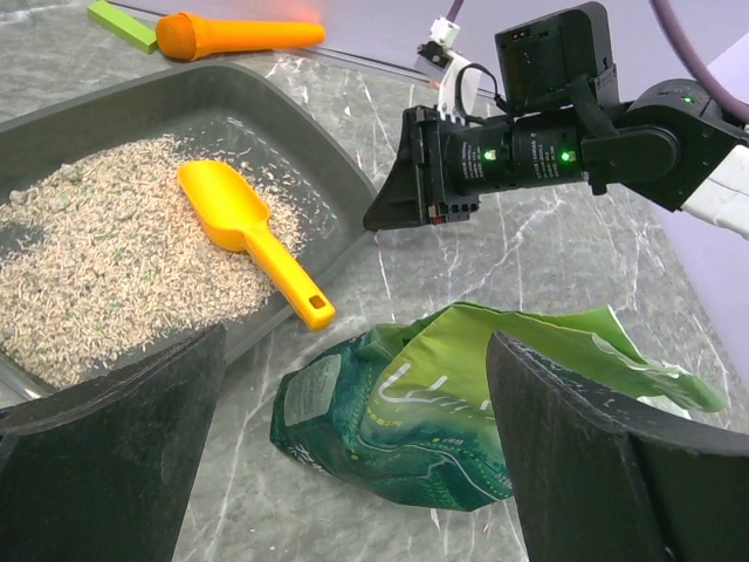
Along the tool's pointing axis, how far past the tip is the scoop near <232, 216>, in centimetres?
22.6 cm
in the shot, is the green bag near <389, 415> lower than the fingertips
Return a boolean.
true
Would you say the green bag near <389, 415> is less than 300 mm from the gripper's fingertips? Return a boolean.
true
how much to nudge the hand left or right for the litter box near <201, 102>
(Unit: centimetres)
left: 18.6 cm
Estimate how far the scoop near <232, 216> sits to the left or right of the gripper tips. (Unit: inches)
left: 4.9 in
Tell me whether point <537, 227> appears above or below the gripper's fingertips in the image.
above
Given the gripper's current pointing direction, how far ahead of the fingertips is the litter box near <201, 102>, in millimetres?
384 mm
